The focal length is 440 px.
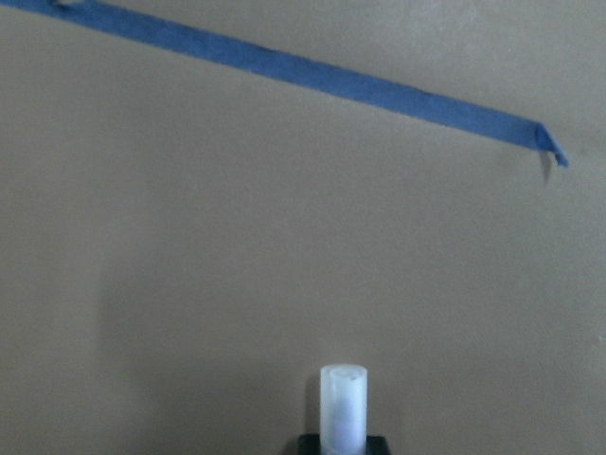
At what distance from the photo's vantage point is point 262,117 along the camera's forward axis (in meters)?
0.16

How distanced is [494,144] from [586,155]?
0.112 feet

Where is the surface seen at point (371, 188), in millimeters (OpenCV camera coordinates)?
(24, -14, 158)

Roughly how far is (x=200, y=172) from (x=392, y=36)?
8.5cm

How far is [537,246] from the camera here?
0.523ft

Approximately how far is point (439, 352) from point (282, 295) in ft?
0.20

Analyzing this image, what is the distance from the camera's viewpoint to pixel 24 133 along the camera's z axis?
0.16m

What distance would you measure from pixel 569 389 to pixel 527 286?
0.04 meters

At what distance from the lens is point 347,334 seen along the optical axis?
0.520ft

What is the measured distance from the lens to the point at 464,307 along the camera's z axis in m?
0.16

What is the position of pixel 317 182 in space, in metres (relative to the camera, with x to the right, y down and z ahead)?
(0.005, -0.016, 0.158)

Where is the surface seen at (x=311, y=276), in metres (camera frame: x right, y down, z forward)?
(0.003, 0.018, 0.158)

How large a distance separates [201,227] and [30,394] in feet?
0.28

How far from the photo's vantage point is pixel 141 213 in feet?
0.52

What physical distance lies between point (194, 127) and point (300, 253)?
2.33 inches

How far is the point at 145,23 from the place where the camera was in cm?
15.6

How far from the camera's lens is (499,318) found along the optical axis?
0.523ft

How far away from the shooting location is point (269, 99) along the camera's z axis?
0.516ft
